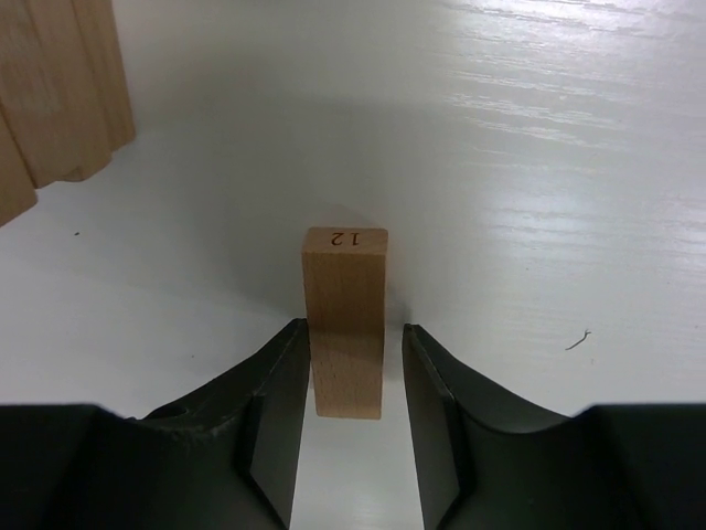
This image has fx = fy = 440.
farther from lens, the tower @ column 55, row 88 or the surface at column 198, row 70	surface at column 198, row 70
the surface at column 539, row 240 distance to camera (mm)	132
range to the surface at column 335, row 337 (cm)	14
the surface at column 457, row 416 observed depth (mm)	71
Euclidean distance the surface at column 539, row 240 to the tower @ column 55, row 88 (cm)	13
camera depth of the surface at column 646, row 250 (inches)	5
